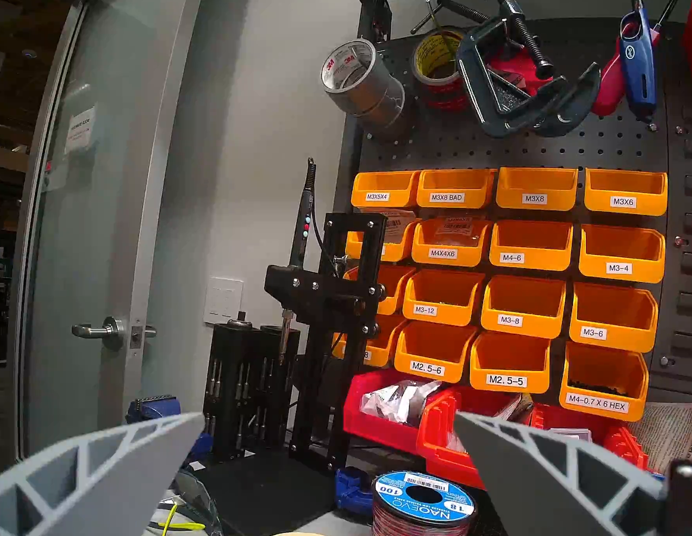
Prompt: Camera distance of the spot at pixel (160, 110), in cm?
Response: 91.2 centimeters.

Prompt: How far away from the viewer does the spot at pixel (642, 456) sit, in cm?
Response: 28.9 centimeters.

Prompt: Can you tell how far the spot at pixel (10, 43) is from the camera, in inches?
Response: 133.7 inches.

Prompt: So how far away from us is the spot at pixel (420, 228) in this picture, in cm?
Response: 52.6 centimeters.

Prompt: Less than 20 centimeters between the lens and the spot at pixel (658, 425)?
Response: No.

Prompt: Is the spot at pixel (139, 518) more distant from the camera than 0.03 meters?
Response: Yes.

